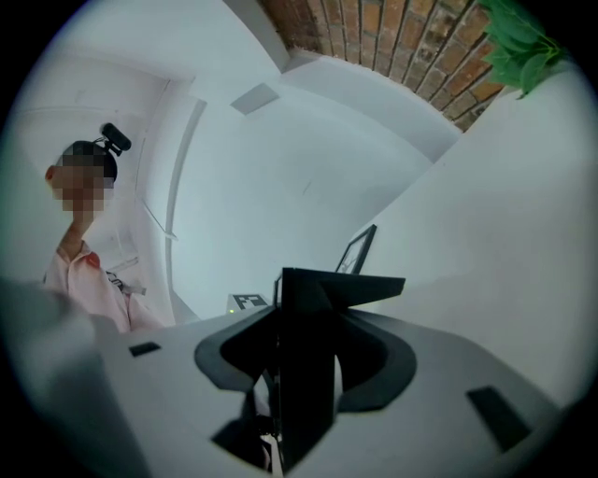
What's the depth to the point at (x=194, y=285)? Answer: 49.2 inches or so.
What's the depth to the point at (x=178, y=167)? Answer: 34.8 inches or so.
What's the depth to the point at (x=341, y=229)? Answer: 27.2 inches or so.
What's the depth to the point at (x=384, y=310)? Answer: 7.2 inches or so.
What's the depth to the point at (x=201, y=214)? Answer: 37.2 inches or so.
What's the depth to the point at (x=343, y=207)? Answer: 26.0 inches or so.
